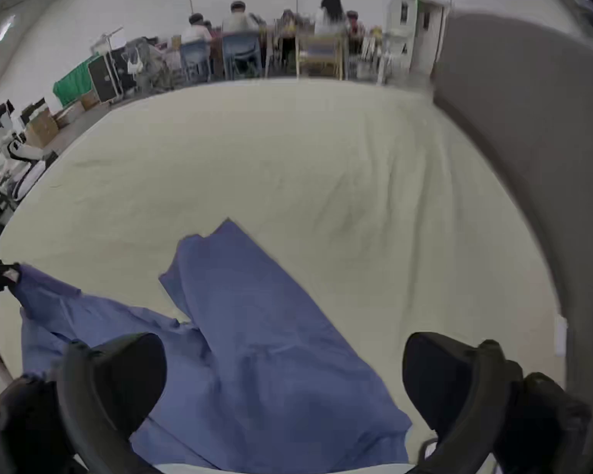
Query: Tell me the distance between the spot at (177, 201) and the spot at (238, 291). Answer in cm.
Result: 23.3 centimetres
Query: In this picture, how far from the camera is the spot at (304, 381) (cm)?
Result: 20.9 centimetres
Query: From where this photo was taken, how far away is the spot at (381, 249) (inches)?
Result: 12.3 inches
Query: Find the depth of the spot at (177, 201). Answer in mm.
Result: 377 millimetres
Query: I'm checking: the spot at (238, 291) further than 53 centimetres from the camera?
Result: nope
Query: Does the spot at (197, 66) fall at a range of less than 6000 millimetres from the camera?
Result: yep
